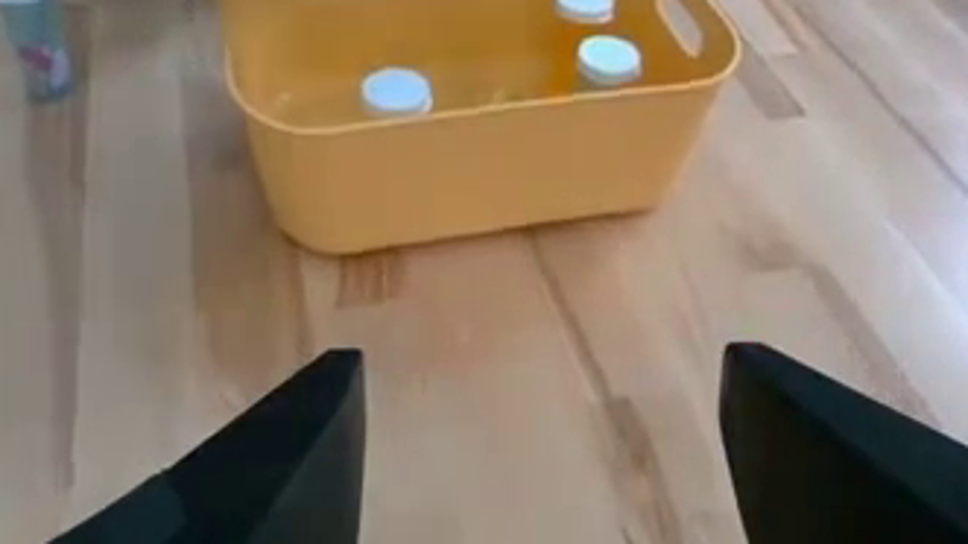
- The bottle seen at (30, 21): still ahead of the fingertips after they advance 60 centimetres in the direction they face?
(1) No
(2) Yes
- (1) No
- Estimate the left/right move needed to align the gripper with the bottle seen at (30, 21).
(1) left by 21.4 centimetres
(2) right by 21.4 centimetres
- (1) left by 21.4 centimetres
